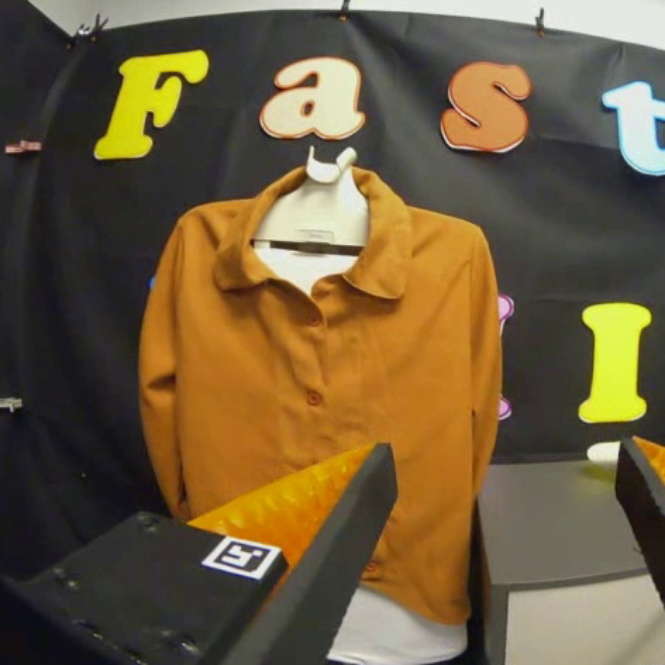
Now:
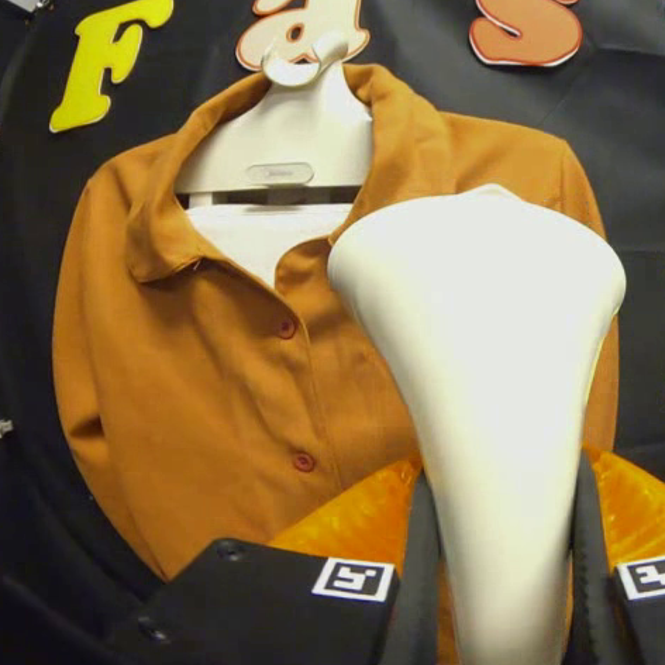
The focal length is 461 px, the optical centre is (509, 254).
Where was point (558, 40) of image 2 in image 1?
[508, 131]
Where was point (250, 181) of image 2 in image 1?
[297, 237]
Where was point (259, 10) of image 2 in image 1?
[280, 83]
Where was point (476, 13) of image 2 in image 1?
[447, 104]
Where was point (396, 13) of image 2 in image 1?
[386, 98]
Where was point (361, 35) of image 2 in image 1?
[358, 117]
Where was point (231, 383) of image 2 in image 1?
[276, 351]
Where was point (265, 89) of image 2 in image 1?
[304, 179]
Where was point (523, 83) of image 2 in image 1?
[478, 165]
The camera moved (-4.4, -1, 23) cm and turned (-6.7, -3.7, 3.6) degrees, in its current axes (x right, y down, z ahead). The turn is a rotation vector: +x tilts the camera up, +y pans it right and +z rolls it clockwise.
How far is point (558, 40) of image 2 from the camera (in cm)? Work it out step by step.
Match in image 1: (508, 131)
Lens distortion: too large to triangulate
Depth by eye ≈ 70.6 cm
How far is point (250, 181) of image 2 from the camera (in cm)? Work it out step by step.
Match in image 1: (297, 237)
Lens distortion: too large to triangulate
Depth by eye ≈ 25.8 cm
